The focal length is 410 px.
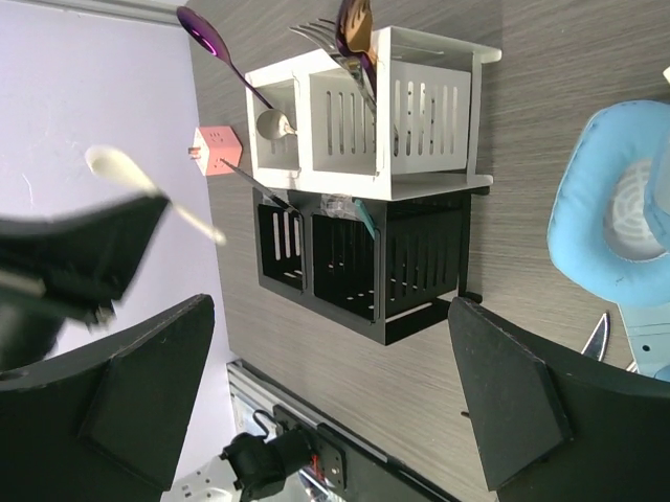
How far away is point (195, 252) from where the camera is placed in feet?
2.765

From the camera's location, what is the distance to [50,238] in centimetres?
26.2

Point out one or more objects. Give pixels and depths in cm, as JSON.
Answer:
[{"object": "copper fork", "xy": [351, 23], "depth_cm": 21.8}]

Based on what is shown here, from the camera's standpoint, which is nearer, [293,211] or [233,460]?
[293,211]

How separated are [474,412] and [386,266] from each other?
0.570ft

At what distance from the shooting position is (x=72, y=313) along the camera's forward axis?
0.880 ft

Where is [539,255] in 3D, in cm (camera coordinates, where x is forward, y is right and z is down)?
(33.2, 16.5, 0.4)

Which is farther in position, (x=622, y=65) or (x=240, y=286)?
(x=240, y=286)

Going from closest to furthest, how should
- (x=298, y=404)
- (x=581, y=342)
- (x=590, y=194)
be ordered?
(x=590, y=194)
(x=581, y=342)
(x=298, y=404)

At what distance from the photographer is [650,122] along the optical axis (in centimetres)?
20.6

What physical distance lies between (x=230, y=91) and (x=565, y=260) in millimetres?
606

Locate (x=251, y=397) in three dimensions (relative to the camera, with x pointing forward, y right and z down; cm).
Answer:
(84.0, -17.4, 30.3)

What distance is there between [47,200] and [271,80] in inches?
21.40

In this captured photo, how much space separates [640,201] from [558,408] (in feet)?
0.713

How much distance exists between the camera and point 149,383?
9.8cm

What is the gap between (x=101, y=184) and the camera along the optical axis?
28.68 inches

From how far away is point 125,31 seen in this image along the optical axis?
731mm

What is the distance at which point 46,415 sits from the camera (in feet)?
0.209
